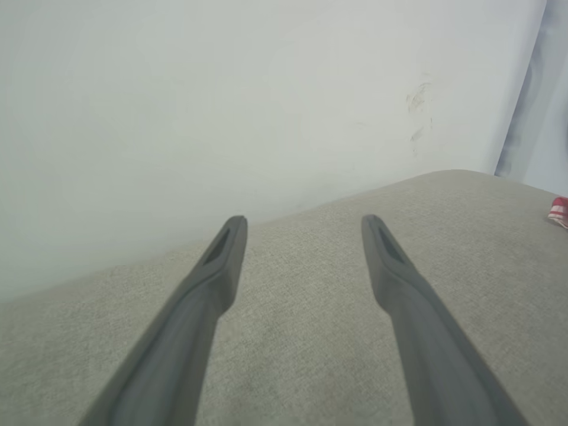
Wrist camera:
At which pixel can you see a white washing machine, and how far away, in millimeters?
No white washing machine in view, so I can't say.
Find the pale wall and give the pixel.
174,119
